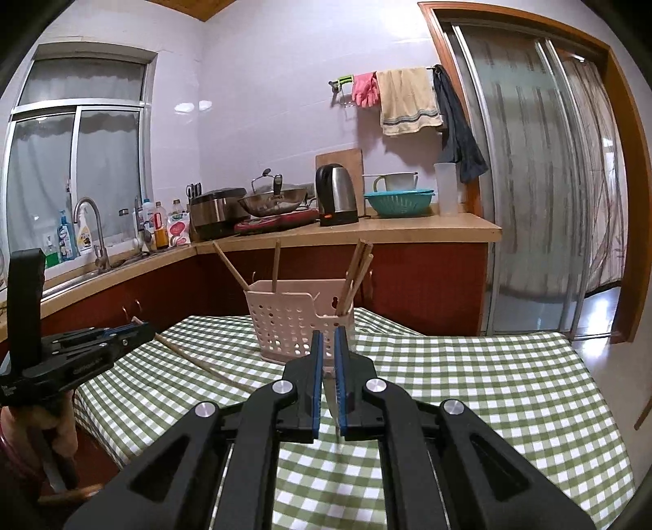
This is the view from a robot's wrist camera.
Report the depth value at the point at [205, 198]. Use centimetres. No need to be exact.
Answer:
103
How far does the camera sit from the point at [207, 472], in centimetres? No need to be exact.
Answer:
5
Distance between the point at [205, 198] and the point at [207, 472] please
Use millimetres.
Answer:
1196
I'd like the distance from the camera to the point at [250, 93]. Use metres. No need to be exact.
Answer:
1.25
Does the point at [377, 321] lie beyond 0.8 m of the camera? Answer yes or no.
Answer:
no
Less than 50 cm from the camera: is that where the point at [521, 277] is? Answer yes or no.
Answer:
no
